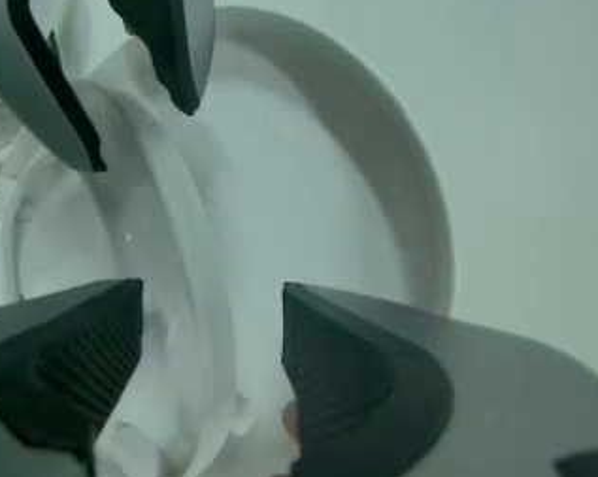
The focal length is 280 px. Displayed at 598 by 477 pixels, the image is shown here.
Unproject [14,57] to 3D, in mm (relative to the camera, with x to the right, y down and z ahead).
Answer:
(-87, -51, 46)

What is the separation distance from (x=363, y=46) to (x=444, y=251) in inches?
11.89

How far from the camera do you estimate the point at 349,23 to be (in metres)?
0.302

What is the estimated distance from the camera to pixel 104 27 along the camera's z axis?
591mm

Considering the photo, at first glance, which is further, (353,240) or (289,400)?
(289,400)

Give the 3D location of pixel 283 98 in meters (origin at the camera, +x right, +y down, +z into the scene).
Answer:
(-0.006, -0.078, 0.150)

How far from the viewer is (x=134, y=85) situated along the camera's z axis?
18.3cm

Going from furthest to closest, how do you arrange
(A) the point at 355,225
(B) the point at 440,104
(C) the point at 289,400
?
(B) the point at 440,104 → (C) the point at 289,400 → (A) the point at 355,225

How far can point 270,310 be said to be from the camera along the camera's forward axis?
174 millimetres

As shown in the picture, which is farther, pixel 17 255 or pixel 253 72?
pixel 17 255

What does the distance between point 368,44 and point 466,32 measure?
11.4 centimetres

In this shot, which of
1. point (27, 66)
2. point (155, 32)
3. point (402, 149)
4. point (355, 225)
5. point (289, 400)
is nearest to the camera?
point (27, 66)

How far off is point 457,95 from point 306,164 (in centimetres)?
24.1

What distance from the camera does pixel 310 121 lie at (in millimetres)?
147

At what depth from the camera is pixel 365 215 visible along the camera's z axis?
145 millimetres

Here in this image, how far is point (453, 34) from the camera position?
25.7 cm

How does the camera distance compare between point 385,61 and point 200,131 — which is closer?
point 200,131

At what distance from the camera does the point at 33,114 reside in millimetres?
64

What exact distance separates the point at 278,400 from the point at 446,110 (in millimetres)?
312

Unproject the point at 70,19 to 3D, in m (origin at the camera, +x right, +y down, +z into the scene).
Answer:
(-0.817, -0.778, 0.606)

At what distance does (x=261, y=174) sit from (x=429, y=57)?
0.261 m

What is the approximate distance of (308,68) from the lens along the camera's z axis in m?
0.137

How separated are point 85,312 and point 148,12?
4.57 inches
